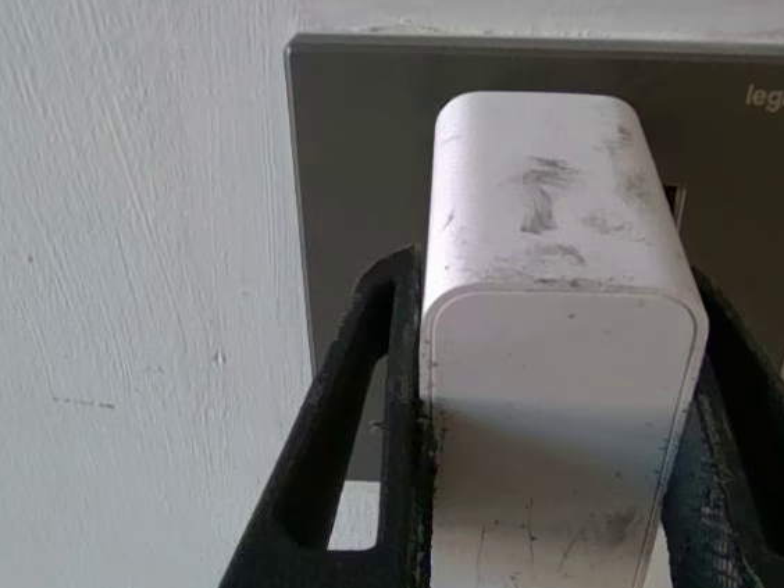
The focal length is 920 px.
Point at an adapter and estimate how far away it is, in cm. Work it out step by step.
Pixel: (556, 350)
Edge pixels: (420, 352), (701, 366)
Apparent span = sqrt((701 - 420)^2 + (366 - 352)^2) = 281 px
True span: about 3.0 cm
Distance from the camera = focal length * true span / apparent span = 920 * 3.0 / 281 = 9.8 cm
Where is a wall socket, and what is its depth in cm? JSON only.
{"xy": [777, 170], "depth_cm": 15.1}
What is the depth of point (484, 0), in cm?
14.8
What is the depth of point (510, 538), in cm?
11.3
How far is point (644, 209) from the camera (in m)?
0.107
